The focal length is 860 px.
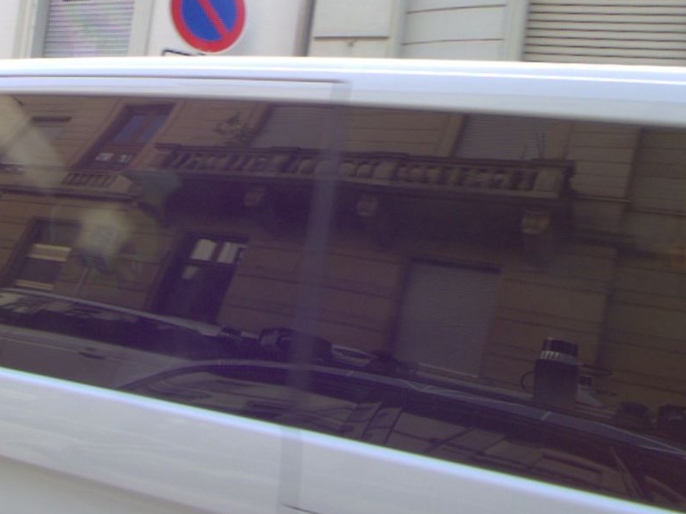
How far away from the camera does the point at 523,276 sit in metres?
1.26

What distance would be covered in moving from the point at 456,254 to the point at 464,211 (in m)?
0.07

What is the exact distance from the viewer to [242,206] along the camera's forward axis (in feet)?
5.55

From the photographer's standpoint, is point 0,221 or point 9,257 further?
point 0,221

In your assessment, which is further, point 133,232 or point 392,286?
point 133,232

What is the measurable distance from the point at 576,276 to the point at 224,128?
0.69 metres

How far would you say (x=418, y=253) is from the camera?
138 cm

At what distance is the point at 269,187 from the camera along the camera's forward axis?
1501mm

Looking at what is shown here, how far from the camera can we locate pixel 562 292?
127 centimetres

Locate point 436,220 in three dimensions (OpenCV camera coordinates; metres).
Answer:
(0.16, -0.06, 1.54)

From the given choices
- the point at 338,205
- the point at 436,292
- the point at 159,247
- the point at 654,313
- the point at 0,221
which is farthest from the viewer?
the point at 0,221

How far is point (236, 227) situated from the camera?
4.87 feet

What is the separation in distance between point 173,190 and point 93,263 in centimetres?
21

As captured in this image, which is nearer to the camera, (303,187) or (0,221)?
(303,187)

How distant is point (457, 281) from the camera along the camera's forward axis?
138 centimetres

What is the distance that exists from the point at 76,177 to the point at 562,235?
91 cm

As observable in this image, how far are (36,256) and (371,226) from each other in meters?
0.67

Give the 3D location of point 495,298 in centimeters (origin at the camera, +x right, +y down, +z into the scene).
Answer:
(22, 6, 133)

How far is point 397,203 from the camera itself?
4.58 feet

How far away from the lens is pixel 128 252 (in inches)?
61.3

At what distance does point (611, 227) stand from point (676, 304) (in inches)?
5.6

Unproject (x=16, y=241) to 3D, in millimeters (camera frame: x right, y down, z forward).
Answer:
(-653, -29, 1640)

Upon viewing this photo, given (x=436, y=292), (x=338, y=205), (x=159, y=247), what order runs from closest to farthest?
(x=436, y=292)
(x=338, y=205)
(x=159, y=247)
